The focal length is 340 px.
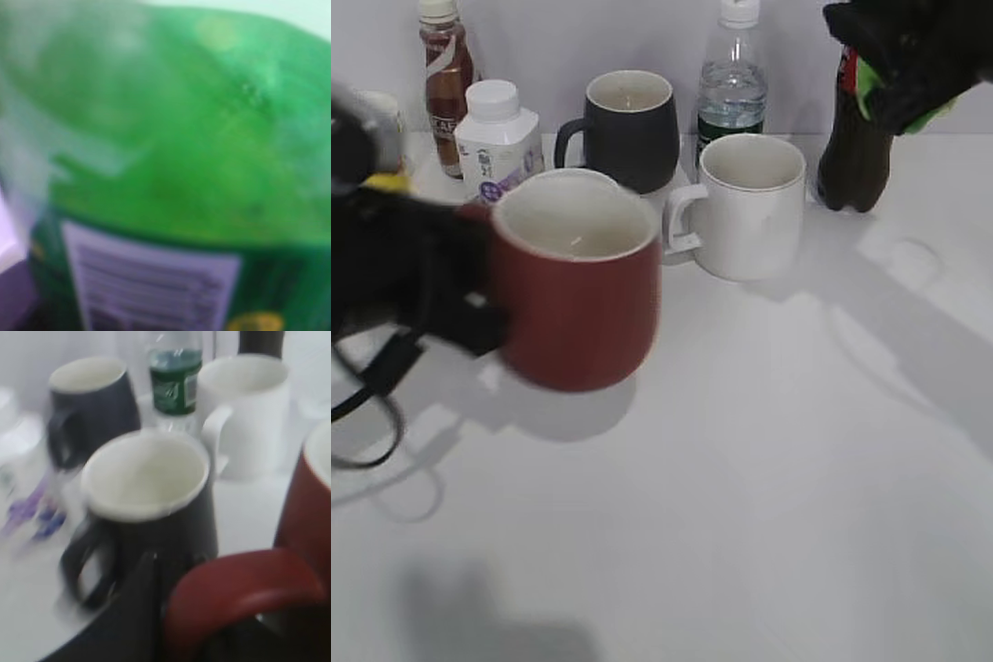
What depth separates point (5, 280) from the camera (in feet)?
0.24

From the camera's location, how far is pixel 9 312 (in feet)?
0.21

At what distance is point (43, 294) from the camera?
0.07 metres

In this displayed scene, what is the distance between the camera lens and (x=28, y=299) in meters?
0.07
